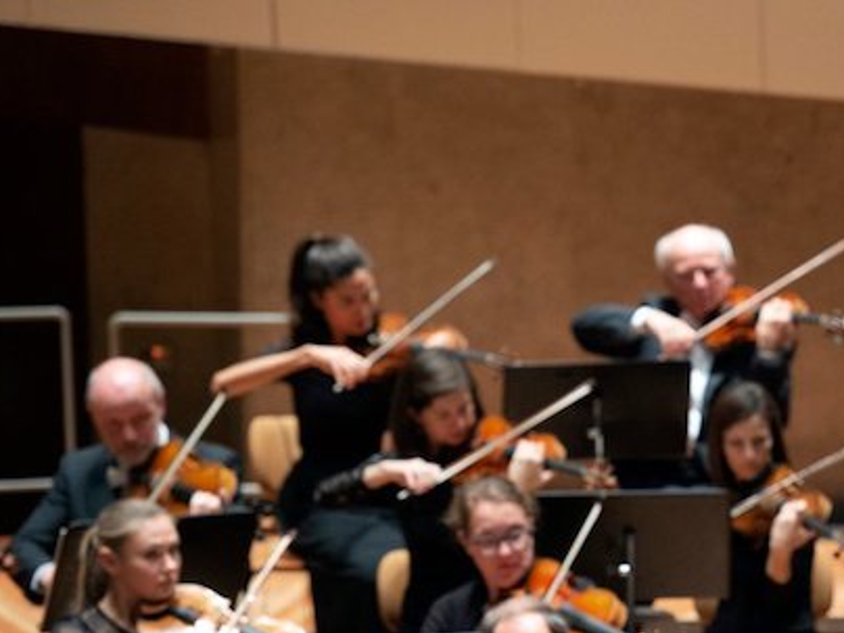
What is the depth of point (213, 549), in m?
10.539
